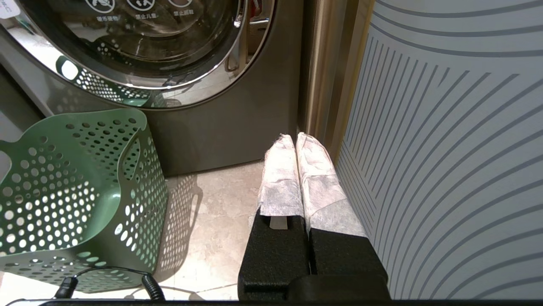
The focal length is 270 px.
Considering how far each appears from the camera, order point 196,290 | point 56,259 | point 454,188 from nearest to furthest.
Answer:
point 454,188
point 56,259
point 196,290

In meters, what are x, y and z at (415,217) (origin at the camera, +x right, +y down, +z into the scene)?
(0.142, 0.064, 0.272)

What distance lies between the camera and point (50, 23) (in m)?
0.53

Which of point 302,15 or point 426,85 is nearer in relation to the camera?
point 426,85

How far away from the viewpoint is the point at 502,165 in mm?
175

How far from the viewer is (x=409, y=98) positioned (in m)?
0.26

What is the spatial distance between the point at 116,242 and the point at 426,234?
54.8 cm

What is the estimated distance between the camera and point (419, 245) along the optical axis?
27.2 centimetres

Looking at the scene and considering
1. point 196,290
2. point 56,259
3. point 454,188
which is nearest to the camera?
point 454,188

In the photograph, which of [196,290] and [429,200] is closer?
[429,200]

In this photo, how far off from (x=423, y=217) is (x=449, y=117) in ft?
0.34

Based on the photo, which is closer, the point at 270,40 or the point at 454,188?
the point at 454,188

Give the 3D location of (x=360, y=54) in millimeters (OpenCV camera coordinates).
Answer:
(106, -119, 330)

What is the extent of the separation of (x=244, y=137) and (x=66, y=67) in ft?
1.52

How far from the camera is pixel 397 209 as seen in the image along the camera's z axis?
0.30 m

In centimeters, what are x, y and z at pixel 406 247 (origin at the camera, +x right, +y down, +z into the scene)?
(14.4, 10.2, 29.4)

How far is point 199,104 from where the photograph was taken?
72.0cm

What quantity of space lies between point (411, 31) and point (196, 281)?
2.338ft

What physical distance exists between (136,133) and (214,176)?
1.183ft

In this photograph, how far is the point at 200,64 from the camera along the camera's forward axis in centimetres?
65.3

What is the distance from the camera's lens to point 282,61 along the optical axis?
69.9cm

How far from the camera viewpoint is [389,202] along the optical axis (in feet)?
1.04

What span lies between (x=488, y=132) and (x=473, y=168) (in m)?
0.03
